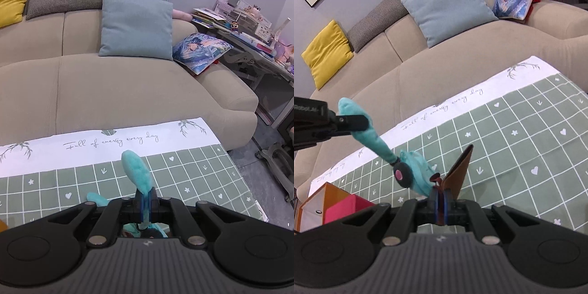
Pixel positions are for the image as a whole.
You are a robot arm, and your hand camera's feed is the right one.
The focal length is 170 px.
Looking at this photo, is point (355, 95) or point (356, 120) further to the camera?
point (355, 95)

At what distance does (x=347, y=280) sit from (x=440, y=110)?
471 mm

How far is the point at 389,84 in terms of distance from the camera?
0.815 m

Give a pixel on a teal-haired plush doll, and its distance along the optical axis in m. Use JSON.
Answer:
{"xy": [419, 174], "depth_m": 0.206}

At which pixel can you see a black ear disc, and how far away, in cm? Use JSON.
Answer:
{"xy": [402, 175], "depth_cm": 21.2}

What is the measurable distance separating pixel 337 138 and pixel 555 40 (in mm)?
1149

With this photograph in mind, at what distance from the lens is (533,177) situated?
25.7 centimetres

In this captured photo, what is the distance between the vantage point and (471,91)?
465mm

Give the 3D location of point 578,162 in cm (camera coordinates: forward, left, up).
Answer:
(22.3, -24.0, -2.5)

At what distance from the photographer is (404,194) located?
0.371 meters

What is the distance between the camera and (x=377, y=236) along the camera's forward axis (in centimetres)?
6.5

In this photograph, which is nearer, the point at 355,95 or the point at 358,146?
the point at 358,146

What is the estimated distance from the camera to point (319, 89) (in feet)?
3.555

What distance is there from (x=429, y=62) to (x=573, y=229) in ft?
2.622

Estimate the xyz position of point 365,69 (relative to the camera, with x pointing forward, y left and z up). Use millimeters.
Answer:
(1019, 530, 545)

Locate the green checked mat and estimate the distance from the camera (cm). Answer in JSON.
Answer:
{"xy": [534, 147], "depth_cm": 28.5}

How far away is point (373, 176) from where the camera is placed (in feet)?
1.523

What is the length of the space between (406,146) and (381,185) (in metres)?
0.129

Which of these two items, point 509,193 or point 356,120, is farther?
point 509,193

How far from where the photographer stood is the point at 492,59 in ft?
1.705
